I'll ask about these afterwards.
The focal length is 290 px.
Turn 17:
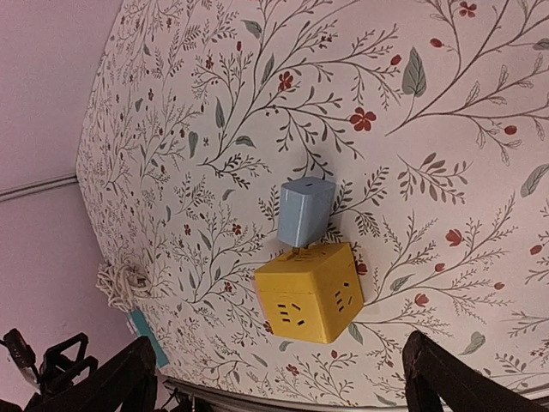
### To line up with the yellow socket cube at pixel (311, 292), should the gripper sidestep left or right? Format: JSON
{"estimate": "right"}

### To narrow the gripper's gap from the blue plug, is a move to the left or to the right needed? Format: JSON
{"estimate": "right"}

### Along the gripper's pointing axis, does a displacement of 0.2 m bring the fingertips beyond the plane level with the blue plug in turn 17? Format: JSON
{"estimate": true}

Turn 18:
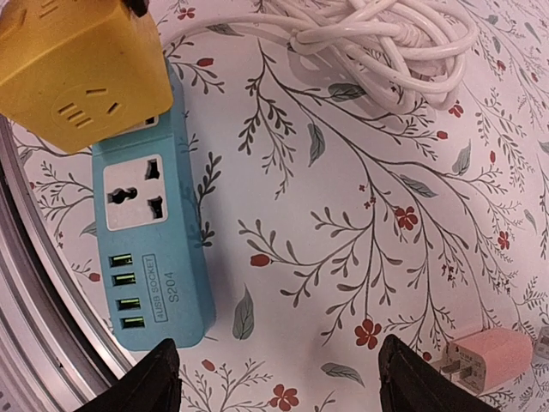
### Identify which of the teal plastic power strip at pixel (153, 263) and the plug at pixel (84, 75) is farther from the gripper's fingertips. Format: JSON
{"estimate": "plug"}

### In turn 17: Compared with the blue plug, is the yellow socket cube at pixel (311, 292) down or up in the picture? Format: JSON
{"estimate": "down"}

